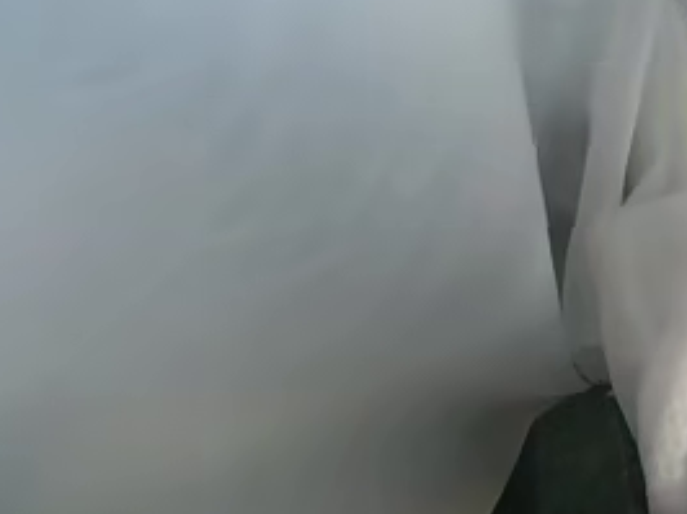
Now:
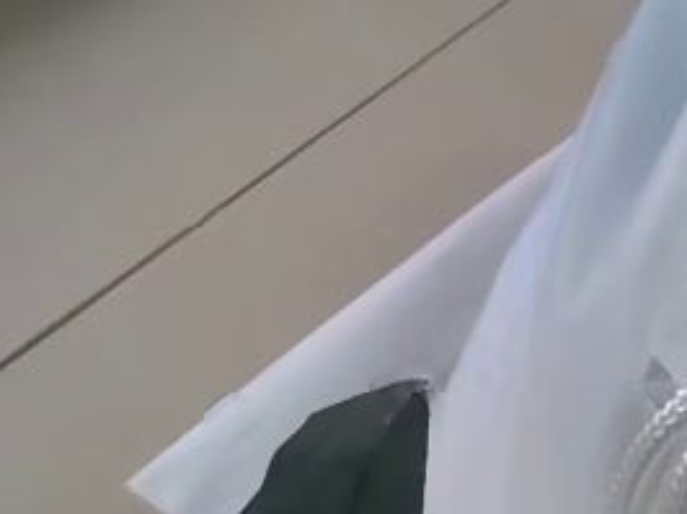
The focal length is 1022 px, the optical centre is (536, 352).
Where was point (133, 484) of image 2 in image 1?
out of view
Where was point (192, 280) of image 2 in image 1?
out of view
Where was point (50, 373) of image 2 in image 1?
out of view
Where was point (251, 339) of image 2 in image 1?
out of view
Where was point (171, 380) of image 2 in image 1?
out of view
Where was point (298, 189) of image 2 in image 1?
out of view
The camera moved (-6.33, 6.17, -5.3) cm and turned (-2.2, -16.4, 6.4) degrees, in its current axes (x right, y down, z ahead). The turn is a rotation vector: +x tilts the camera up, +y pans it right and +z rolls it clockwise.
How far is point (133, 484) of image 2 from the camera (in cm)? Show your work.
In image 1: out of view, so can't triangulate
Depth by eye ≈ 19.9 cm
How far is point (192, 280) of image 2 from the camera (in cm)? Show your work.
In image 1: out of view, so can't triangulate
Depth by eye ≈ 23.7 cm
